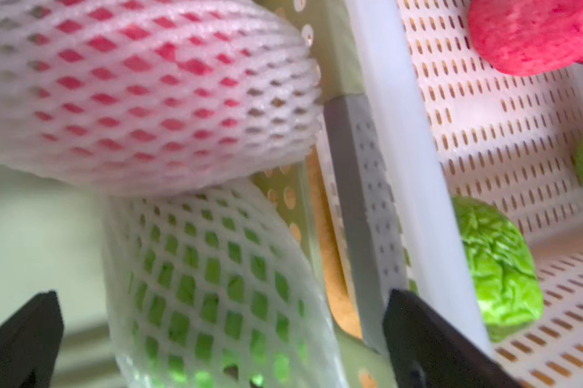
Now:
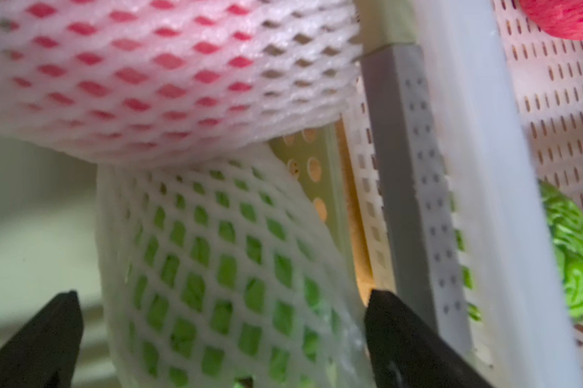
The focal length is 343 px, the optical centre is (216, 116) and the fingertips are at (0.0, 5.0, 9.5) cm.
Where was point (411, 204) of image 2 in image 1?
[364, 227]
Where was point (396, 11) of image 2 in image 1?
[348, 68]
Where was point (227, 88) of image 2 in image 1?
[218, 123]
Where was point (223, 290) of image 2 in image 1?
[210, 286]
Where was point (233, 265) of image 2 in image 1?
[218, 266]
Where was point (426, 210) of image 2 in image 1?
[376, 232]
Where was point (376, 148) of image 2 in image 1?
[337, 179]
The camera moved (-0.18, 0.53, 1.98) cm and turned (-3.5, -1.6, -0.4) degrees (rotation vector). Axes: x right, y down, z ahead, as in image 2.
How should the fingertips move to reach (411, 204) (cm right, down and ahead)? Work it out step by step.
In image 1: (364, 227)
Lens distortion: small
With the camera's turn undone = (364, 227) rotated by (3.5, 1.6, 0.4) degrees = (372, 207)
Shift in x = 372 - 411 = -39 px
Pixels from centre = 372 - 216 = 156 px
Depth = (focal length * move right - pixels from centre * move ahead) / shift = (343 * (-0.18) - 156 * 1.98) / (-39) = (-61.74 - 308.88) / (-39) = -370.62 / (-39) = 9.5 cm
Right of the camera = (x - centre x) * depth / focal length = (411 - 216) * 9.5 / 343 = 5.4 cm
Down from the camera = (y - centre y) * depth / focal length = (204 - 116) * 9.5 / 343 = 2.4 cm
From the fingertips = (right, down, depth) - fingertips = (5.4, 2.4, 9.5) - (0.0, 5.0, 9.5) = (5.4, -2.6, 0.0) cm
Between the fingers? no
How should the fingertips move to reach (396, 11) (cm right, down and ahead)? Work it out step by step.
In image 1: (348, 68)
Lens distortion: small
With the camera's turn undone = (348, 68) rotated by (3.5, 1.6, 0.4) degrees = (361, 47)
Shift in y = 47 - 11 = 36 px
Pixels from centre = 47 - 116 = -69 px
Depth = (focal length * move down - pixels from centre * move ahead) / shift = (343 * 0.53 - (-69) * 1.98) / 36 = (181.79 - (-136.62)) / 36 = 318.41 / 36 = 8.8 cm
Right of the camera ~ 4.6 cm
Down from the camera ~ -2.5 cm
From the fingertips = (right, down, depth) - fingertips = (4.6, -2.5, 8.8) - (0.0, 5.0, 9.5) = (4.6, -7.5, -0.7) cm
Between the fingers? no
